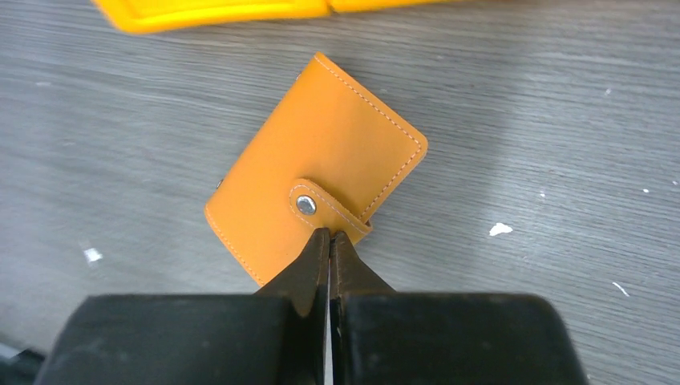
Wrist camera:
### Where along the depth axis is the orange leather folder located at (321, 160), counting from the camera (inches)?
roughly 6 inches

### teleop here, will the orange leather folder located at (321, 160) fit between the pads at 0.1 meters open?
yes

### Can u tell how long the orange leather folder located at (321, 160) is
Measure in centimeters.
roughly 10 centimeters

